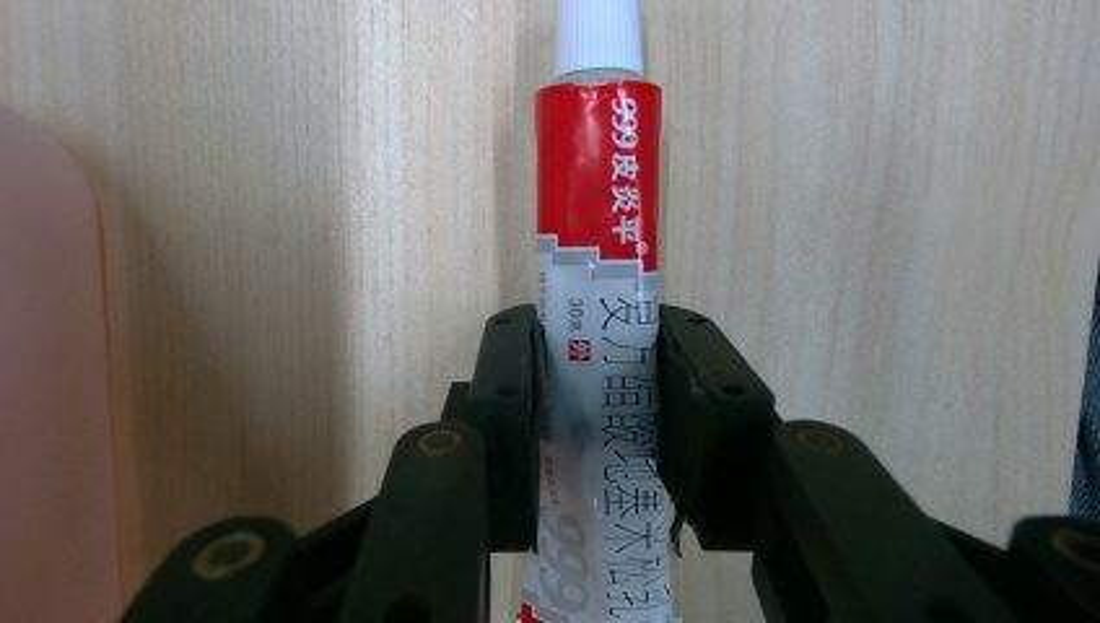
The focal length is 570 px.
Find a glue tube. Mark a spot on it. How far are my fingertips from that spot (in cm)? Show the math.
Where the fingertips would meet: pixel (597, 349), depth ≈ 11.4 cm
Glue tube: pixel (597, 577), depth ≈ 8.6 cm
Ahead = object depth - fingertip depth = 8.6 - 11.4 = -2.8 cm
Right of the fingertips ≈ -0.2 cm
Down from the fingertips ≈ 3.3 cm
Distance = sqrt(ahead^2 + right^2 + down^2) = sqrt((-2.8)^2 + (-0.2)^2 + 3.3^2) = 4.3 cm
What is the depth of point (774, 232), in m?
0.11
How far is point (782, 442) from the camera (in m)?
0.07
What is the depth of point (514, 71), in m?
0.10
